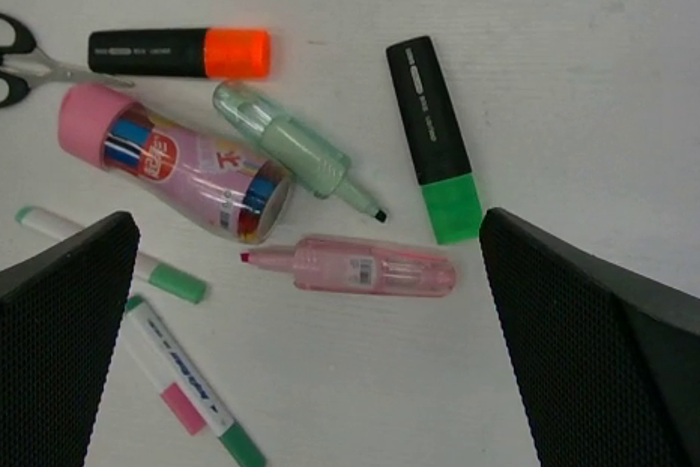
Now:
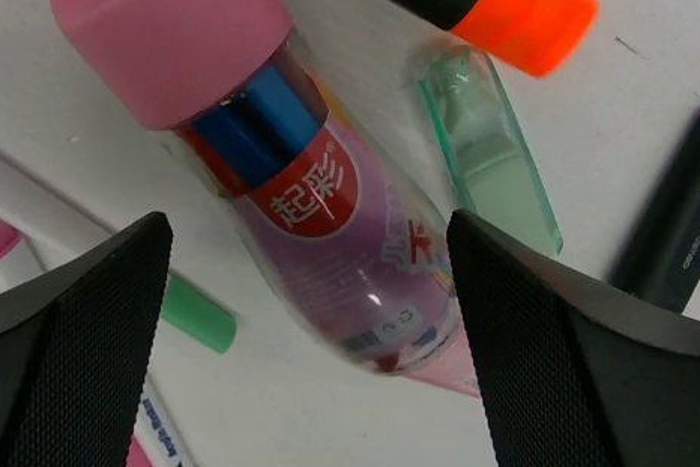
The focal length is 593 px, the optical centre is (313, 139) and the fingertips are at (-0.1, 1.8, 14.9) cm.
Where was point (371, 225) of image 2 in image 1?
[188, 159]
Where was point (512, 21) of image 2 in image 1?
[225, 60]
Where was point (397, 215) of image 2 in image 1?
[207, 152]
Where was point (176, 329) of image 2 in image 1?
[159, 289]
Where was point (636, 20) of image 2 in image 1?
[312, 29]
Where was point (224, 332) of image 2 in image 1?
[193, 288]
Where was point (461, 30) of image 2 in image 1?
[209, 74]
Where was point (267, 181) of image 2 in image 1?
[138, 163]
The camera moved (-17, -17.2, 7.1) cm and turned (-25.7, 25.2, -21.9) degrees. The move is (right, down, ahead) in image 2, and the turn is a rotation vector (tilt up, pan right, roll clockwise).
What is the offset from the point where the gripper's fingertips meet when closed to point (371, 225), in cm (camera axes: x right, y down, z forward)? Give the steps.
Same point in image 1: (188, 159)
Lens distortion: small
Corrected for the turn = (188, 159) rotated by (25.7, -25.2, 21.9) degrees = (-107, -285)
Disparity in y = -285 − 225 = -510 px
Pixels from centre = -285 − 139 = -424 px
Depth = (focal length × move down − pixels from centre × move ahead) / disparity = (593 × (-17.2) − (-424) × 7.1) / (-510) = (-10199.6 − (-3010.4)) / (-510) = -7189.2 / (-510) = 14.1 cm
Right of the camera = (x − centre x) × depth / focal length = (371 − 313) × 14.1 / 593 = 1.4 cm
Down from the camera = (y − centre y) × depth / focal length = (225 − 139) × 14.1 / 593 = 2.0 cm
From the fingertips = (right, down, depth) − fingertips = (1.4, 2.0, 14.1) − (-0.1, 1.8, 14.9) = (1.5, 0.2, -0.8) cm
Would closing now pinch that exact spot? yes
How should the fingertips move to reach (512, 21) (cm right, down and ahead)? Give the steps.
Same point in image 1: (225, 60)
Lens distortion: small
Corrected for the turn = (225, 60) rotated by (25.7, -25.2, 21.9) degrees = (-15, -405)
Disparity in x = -15 − 512 = -527 px
Pixels from centre = -15 − 313 = -328 px
Depth = (focal length × move right − pixels from centre × move ahead) / disparity = (593 × (-17) − (-328) × 7.1) / (-527) = (-10081 − (-2328.8)) / (-527) = -7752.2 / (-527) = 14.7 cm
Right of the camera = (x − centre x) × depth / focal length = (512 − 313) × 14.7 / 593 = 4.9 cm
Down from the camera = (y − centre y) × depth / focal length = (21 − 139) × 14.7 / 593 = -2.9 cm
From the fingertips = (right, down, depth) − fingertips = (4.9, -2.9, 14.7) − (-0.1, 1.8, 14.9) = (5.0, -4.7, -0.2) cm
Would closing now pinch that exact spot? no
